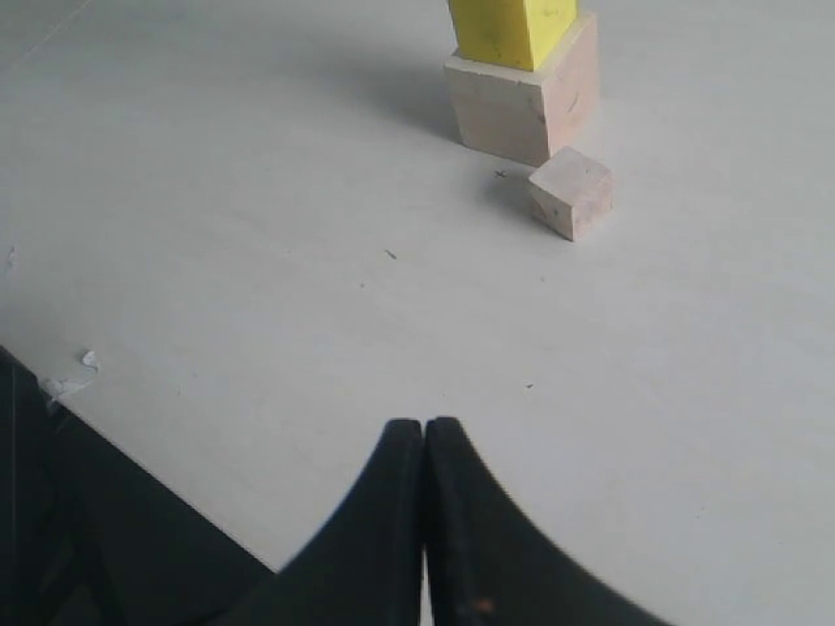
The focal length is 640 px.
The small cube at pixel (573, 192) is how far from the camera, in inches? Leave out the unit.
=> 16.5
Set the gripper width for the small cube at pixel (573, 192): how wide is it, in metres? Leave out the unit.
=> 0.054
